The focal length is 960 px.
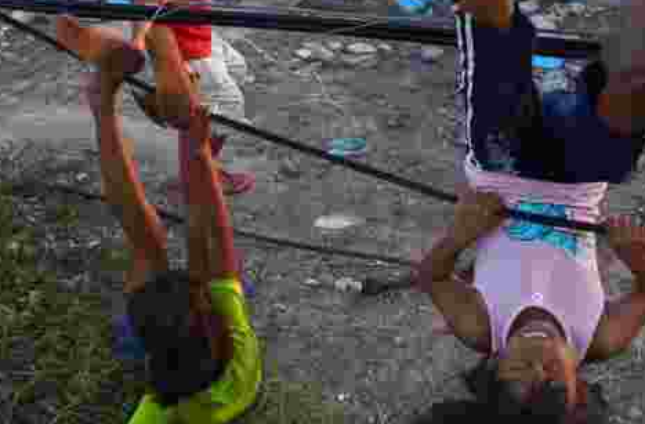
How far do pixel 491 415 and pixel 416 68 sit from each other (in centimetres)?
432

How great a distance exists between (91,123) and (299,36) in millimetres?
1683

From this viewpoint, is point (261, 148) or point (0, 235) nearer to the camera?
point (0, 235)

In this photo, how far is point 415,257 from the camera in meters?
4.78

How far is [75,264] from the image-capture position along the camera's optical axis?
470cm

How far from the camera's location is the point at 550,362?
2.45m

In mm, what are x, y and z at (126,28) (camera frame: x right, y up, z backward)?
(-1068, 1013, -5345)

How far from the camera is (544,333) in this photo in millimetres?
2527

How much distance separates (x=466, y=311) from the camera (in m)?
2.69

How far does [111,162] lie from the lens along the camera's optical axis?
2826 mm

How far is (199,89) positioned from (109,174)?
185 cm

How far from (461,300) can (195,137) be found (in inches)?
34.5

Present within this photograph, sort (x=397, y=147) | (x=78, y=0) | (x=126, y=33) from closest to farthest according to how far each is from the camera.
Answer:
(x=78, y=0) < (x=126, y=33) < (x=397, y=147)

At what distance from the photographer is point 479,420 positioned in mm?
2472

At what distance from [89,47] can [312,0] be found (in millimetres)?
5068

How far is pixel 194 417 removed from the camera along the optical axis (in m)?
3.44

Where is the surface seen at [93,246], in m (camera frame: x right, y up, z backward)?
(-1.09, -0.15, -4.80)

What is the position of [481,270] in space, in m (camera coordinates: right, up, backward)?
(0.46, -0.17, -2.77)

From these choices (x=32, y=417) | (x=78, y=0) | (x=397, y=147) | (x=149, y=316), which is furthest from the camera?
(x=397, y=147)

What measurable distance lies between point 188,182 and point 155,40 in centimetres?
47

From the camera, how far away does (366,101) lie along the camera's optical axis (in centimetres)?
615

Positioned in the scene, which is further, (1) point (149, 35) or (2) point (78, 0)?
(1) point (149, 35)

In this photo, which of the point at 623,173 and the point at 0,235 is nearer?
the point at 623,173
